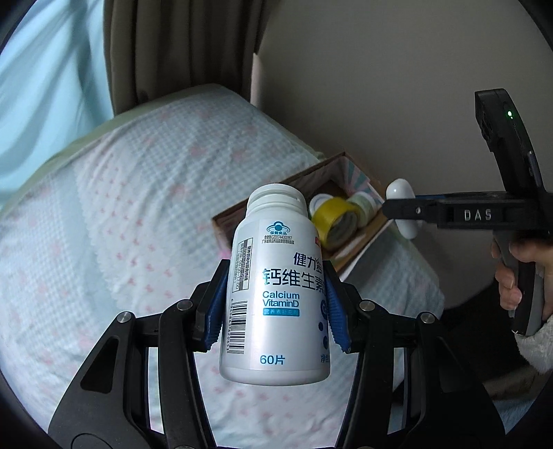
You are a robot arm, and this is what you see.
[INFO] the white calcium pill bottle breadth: 44 millimetres
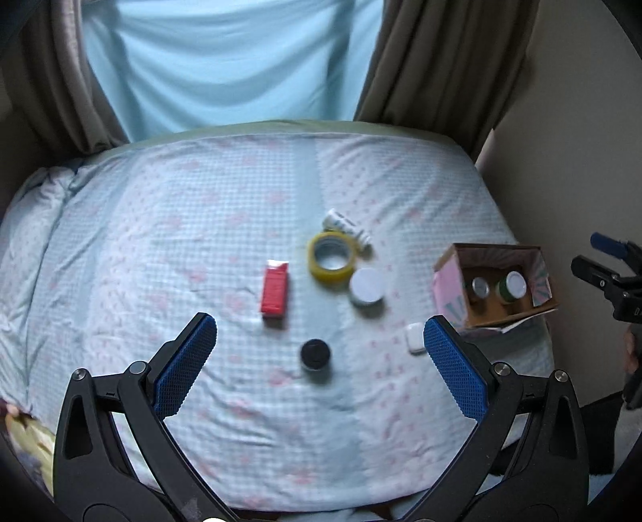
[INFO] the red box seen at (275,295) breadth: 46 millimetres
